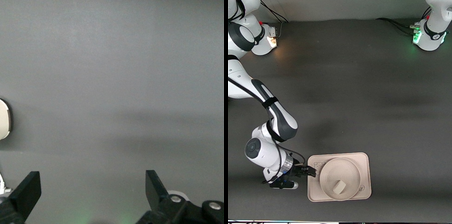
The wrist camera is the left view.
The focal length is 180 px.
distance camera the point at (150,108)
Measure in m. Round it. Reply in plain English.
Somewhere near 0.53 m.

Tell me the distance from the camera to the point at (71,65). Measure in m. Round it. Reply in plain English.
Approximately 0.50 m.

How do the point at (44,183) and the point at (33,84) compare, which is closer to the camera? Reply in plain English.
Looks like the point at (33,84).

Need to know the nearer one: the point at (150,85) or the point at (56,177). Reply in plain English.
That would be the point at (150,85).

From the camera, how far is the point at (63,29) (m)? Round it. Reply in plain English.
Roughly 0.48 m from the viewpoint.

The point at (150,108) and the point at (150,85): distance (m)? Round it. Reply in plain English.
Around 0.07 m, point to point.

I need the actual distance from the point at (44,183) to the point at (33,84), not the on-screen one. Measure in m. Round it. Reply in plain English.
roughly 0.34 m

